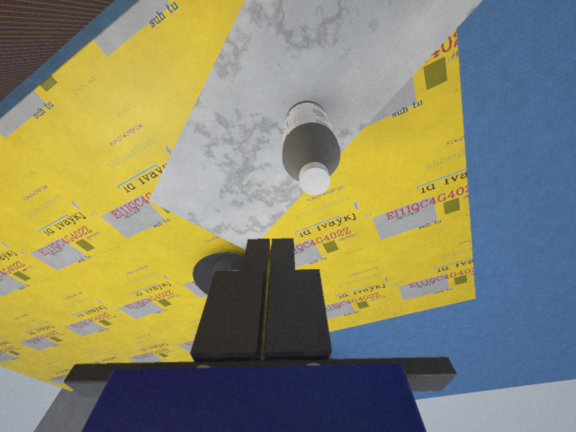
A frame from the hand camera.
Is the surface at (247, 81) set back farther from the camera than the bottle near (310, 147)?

Yep

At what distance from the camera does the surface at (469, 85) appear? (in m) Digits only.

1.057

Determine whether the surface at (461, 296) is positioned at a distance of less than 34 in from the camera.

Yep

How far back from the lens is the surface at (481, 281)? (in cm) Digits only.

186.0

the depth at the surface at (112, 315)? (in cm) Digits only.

75.1

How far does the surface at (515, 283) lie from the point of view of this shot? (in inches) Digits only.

73.8

